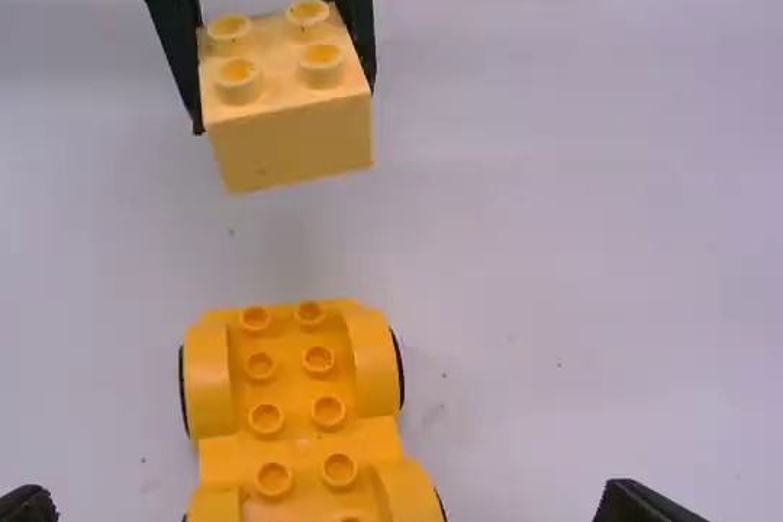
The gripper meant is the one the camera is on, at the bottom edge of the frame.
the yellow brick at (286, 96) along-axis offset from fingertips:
43 mm
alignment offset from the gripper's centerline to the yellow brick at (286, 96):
8 mm to the left; 62 mm up
